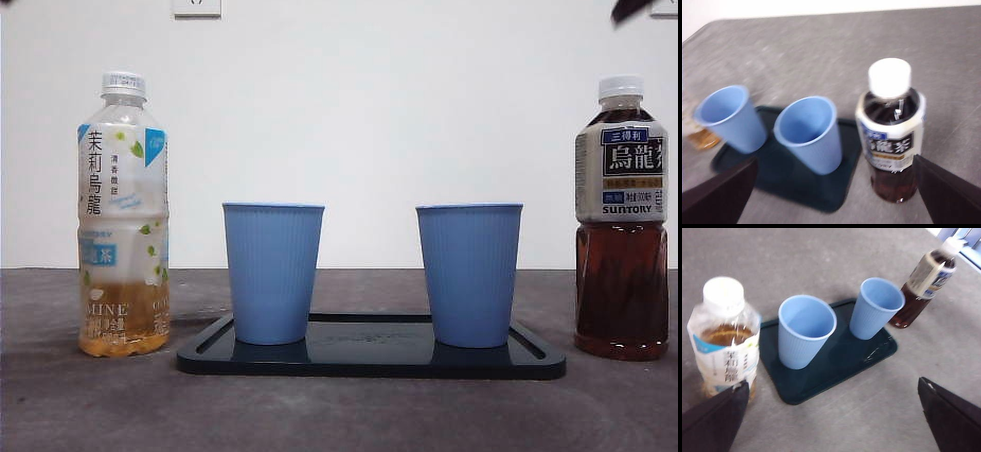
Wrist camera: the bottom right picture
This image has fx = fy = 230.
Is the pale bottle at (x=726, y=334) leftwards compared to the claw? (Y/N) Y
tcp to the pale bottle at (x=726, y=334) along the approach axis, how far Approx. 8.6 centimetres.
